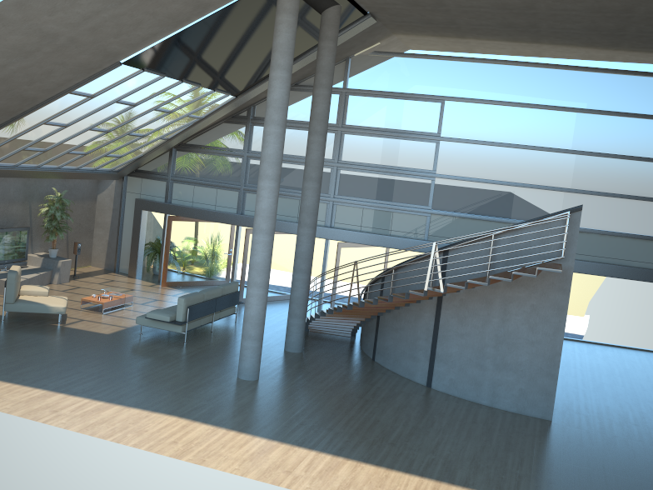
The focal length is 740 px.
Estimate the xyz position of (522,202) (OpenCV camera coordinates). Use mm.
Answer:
(4639, -1000, 17671)

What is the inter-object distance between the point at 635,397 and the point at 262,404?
7.66 meters

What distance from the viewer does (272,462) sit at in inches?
374

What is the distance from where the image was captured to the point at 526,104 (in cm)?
1740

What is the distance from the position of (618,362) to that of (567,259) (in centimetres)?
648

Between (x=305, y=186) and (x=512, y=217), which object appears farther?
(x=512, y=217)

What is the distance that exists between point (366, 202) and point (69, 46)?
8718 millimetres

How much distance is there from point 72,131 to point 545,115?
10789 mm

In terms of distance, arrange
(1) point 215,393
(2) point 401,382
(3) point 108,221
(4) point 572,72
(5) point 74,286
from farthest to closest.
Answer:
(3) point 108,221 > (5) point 74,286 > (4) point 572,72 > (2) point 401,382 > (1) point 215,393

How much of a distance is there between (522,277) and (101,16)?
8.00m

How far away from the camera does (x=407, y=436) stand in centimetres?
1103

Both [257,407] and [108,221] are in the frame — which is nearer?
[257,407]

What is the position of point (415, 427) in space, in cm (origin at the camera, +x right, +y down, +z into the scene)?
(135, 279, 1142)

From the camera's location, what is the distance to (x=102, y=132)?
54.7 feet

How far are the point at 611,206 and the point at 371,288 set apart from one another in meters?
6.26

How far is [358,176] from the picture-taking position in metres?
18.5

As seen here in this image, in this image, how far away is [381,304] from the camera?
533 inches

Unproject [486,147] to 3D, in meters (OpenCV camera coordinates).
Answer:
(3.81, -2.31, 17.68)

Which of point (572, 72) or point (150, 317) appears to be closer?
point (150, 317)

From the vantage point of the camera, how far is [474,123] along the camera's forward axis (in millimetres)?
17689

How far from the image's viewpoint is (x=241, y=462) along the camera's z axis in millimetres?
9337

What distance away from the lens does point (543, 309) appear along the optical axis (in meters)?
12.5

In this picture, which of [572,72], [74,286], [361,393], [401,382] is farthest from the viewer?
[74,286]
